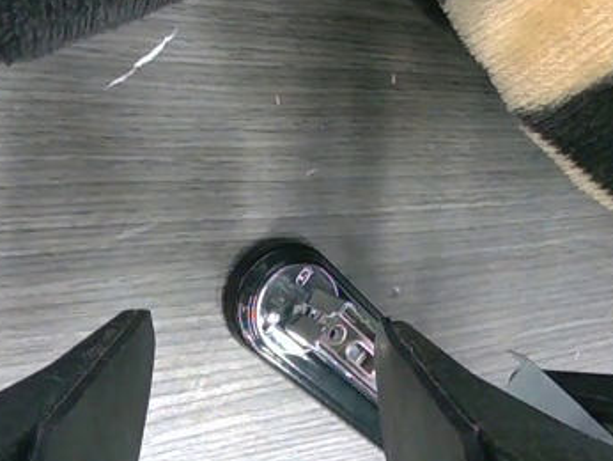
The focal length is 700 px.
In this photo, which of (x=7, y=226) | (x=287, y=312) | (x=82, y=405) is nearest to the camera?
(x=82, y=405)

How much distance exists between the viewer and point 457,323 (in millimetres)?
257

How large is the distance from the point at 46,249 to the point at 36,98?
0.039 meters

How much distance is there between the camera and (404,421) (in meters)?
0.120

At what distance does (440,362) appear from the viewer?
11.3 cm

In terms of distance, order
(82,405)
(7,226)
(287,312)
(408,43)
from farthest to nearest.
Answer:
(408,43) > (287,312) > (7,226) > (82,405)

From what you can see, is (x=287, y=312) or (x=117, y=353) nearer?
(x=117, y=353)

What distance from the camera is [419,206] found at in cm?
24.0

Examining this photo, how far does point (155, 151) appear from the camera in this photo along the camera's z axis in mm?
191

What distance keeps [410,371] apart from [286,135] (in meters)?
0.111

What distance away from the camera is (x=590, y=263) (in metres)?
0.290

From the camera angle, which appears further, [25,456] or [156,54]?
[156,54]

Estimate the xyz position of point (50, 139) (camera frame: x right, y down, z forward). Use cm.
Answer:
(-6.6, -2.4, 17.7)

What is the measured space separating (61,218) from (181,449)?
0.079 meters

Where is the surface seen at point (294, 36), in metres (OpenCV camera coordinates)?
(-0.004, -0.058, 0.208)

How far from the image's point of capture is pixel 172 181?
0.195m

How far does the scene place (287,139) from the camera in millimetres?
211

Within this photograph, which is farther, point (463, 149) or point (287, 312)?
point (463, 149)

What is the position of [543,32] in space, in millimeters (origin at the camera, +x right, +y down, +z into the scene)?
(46, -39, 139)

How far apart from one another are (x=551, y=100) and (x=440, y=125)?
9.5 centimetres

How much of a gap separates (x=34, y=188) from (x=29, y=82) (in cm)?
2.7

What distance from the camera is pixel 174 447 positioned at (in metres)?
0.206

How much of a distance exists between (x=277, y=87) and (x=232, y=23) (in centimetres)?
2.2
